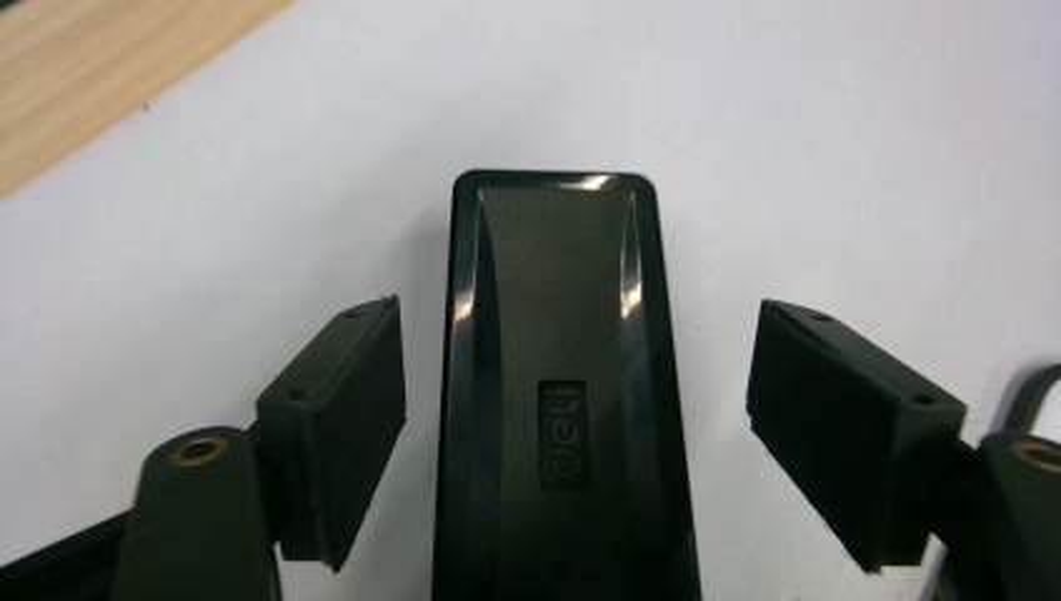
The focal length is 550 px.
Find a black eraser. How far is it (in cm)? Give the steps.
Location: (559, 401)
Opposite edges: (444, 385), (676, 385)
Span in the image = 676 - 444 = 232 px
Physical span ≈ 4.8 cm
Depth = focal length · physical span / span in the image = 550 · 4.8 / 232 = 11.4 cm
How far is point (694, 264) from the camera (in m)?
0.159
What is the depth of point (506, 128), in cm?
17.3
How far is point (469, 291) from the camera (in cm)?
12.0
